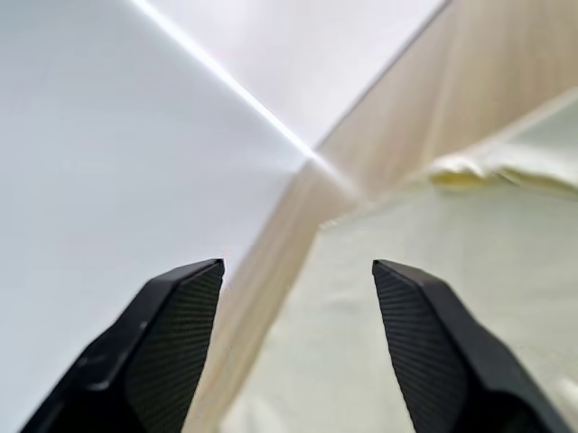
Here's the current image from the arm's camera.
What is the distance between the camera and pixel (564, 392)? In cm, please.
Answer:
12.4
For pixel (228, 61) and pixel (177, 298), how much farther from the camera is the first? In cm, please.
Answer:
82.5
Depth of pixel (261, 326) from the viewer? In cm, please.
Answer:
43.1
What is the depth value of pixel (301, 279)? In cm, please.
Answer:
42.6
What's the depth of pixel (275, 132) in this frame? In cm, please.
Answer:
93.6
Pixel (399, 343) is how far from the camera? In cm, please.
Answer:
8.1
